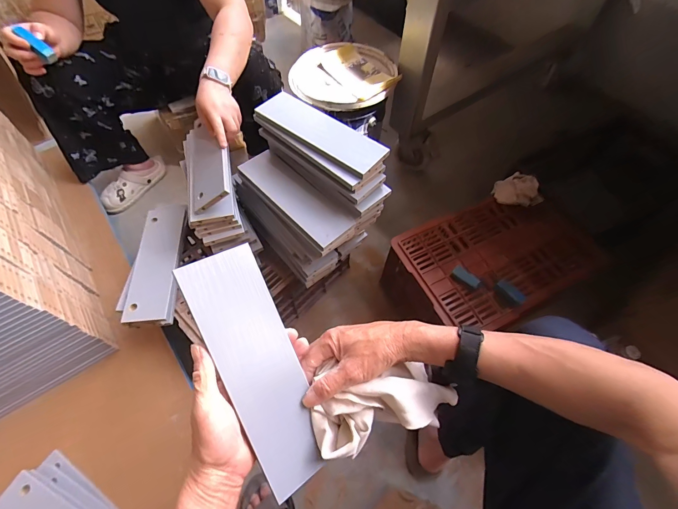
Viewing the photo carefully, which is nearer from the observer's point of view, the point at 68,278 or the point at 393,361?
the point at 393,361

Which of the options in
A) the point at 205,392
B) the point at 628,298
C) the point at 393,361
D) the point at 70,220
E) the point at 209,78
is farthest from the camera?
the point at 70,220

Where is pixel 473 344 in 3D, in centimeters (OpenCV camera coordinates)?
(14.4, 9.7, 34.9)

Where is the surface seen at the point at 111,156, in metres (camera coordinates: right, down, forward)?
(-0.706, -0.304, 1.008)

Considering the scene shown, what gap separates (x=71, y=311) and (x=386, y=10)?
1.627 metres

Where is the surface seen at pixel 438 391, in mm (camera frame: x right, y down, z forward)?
(118, 163, 387)

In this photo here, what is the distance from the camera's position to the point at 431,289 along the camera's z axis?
0.732 metres

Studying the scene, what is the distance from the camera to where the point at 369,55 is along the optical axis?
924mm

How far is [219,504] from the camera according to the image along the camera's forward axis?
12.08 inches

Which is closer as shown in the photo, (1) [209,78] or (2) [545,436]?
(2) [545,436]

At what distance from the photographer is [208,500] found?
0.302 metres

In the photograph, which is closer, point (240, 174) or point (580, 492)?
point (580, 492)

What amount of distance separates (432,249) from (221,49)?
0.636 metres

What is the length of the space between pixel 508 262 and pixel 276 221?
0.537m

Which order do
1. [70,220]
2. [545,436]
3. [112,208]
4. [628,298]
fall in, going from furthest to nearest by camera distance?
[112,208], [70,220], [628,298], [545,436]

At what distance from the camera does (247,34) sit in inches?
28.20

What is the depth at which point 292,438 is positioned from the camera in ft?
1.190

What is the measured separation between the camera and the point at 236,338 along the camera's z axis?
0.348 meters

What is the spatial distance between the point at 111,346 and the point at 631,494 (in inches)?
35.66

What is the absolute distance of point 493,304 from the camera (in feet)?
2.364

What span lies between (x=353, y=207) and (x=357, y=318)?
432 mm

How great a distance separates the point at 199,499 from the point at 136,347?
0.554 metres

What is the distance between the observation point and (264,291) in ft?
1.211
